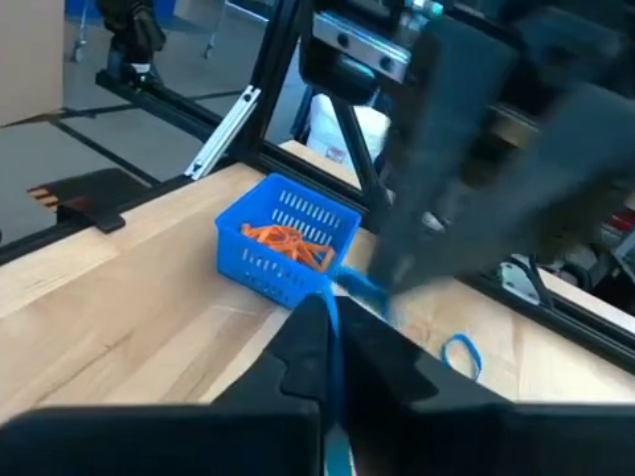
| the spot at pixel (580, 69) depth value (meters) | 0.13 |
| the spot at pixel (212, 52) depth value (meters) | 3.75 |
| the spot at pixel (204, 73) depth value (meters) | 3.16 |
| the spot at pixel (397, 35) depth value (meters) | 0.16 |
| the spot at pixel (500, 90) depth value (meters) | 0.12 |
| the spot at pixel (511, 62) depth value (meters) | 0.13 |
